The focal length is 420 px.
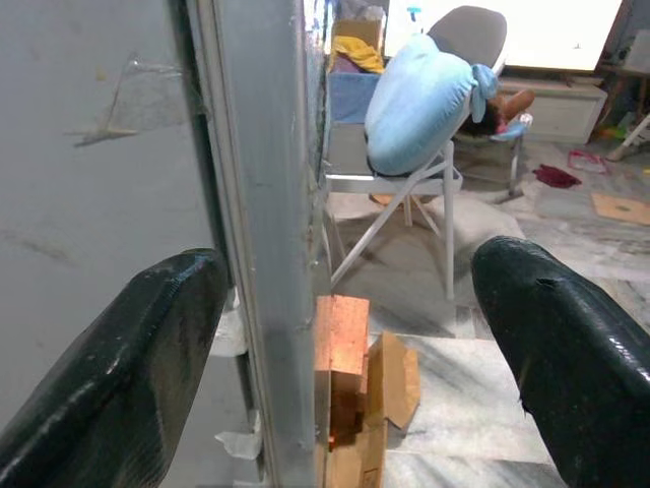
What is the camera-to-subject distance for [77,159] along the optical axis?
17.3cm

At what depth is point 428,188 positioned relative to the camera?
101.8cm

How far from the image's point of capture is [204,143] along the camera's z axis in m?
0.169

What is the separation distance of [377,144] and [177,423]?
96.3 centimetres

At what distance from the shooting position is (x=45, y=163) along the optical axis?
6.91 inches

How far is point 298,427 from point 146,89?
0.258 m

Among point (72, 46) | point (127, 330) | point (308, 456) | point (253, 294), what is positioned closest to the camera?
point (127, 330)

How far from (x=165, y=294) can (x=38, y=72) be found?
0.133 m

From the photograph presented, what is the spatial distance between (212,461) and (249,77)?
310mm

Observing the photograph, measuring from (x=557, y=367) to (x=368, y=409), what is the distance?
2.994 ft

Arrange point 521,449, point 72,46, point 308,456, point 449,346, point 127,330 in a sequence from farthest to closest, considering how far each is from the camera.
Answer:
point 449,346
point 521,449
point 308,456
point 72,46
point 127,330

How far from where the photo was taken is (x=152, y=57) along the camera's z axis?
14.6 centimetres

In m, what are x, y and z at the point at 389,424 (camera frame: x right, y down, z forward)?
(0.144, 0.412, 0.922)

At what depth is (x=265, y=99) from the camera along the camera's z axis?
15.9 centimetres

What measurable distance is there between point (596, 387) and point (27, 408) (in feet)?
0.268

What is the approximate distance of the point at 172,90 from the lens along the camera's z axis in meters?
0.153

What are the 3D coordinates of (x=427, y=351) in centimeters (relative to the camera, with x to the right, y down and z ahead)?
(27.2, 29.5, 110.1)

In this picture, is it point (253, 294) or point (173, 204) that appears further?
point (253, 294)

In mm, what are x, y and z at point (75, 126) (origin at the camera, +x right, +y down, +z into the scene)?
(-100, -46, 164)

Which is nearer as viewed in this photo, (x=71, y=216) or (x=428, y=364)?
(x=71, y=216)

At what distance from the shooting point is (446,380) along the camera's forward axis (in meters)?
1.031

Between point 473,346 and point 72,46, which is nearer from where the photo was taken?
point 72,46

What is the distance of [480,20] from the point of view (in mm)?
1001
